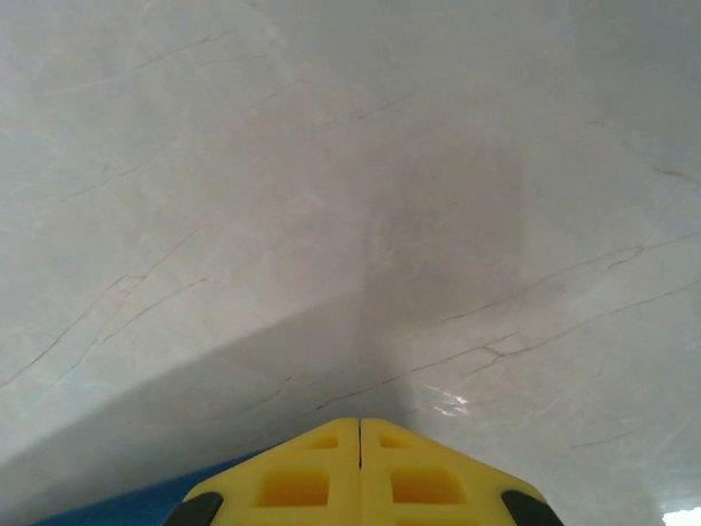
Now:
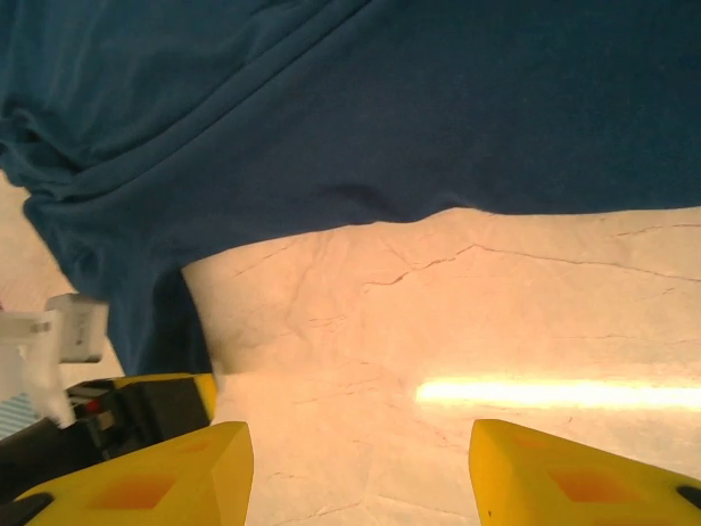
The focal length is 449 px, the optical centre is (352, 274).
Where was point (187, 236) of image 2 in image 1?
out of view
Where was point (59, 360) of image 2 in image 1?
out of view
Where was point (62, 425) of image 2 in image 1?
out of view
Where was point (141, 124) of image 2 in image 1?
out of view
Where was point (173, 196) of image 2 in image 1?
out of view
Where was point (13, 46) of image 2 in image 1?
out of view
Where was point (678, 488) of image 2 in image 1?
on the gripper
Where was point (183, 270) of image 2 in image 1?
out of view
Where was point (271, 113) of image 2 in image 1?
out of view
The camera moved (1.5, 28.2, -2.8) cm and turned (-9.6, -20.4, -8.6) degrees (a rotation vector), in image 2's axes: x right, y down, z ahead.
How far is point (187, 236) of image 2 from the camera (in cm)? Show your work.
Same point in image 1: out of view, so can't triangulate
Depth ≈ 32.7 cm
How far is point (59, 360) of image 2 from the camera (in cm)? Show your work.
Same point in image 1: out of view, so can't triangulate
Depth ≈ 26.1 cm
